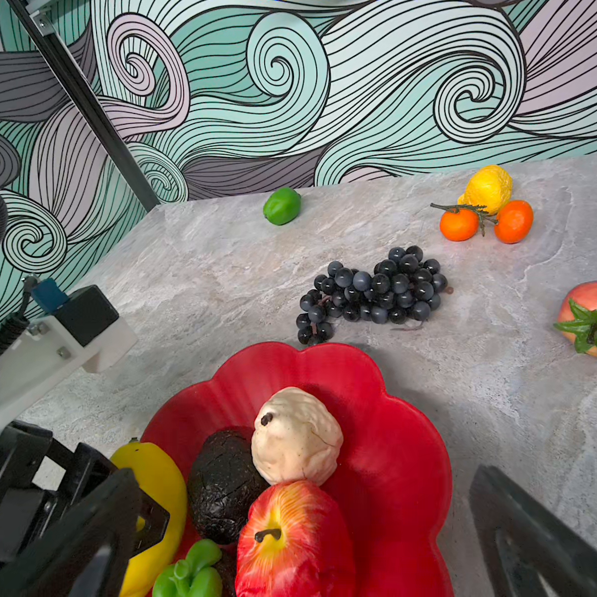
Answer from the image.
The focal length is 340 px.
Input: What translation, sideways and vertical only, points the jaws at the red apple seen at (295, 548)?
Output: Left by 0.1 inches, then down by 4.2 inches.
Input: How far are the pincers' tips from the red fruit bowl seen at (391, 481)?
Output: Approximately 6.9 inches.
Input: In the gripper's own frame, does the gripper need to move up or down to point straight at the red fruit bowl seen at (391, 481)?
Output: Down.
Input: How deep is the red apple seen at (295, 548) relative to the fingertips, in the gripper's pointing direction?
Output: Approximately 1.7 inches.
